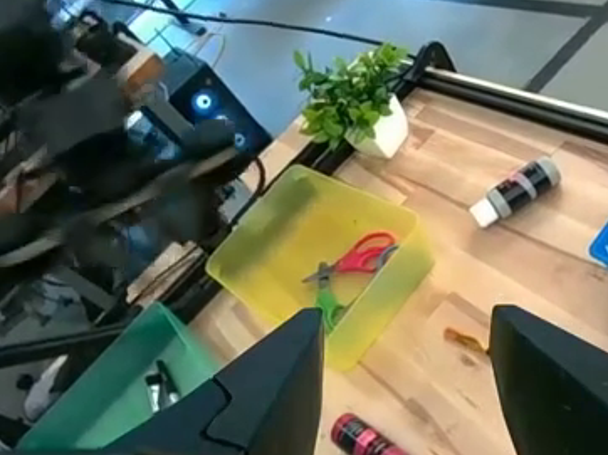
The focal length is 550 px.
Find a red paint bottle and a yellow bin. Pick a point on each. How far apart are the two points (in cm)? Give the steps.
Red paint bottle: pixel (360, 440), depth ≈ 49.2 cm
Yellow bin: pixel (314, 214), depth ≈ 76.5 cm
Gap across the image ≈ 22.8 cm
Depth gap = 76.5 - 49.2 = 27.3 cm
Total distance = sqrt(gap across the image^2 + depth gap^2) = sqrt(22.8^2 + 27.3^2) = 35.6 cm
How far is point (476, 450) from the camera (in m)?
0.469
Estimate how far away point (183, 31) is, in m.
3.578
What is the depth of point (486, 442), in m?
0.469
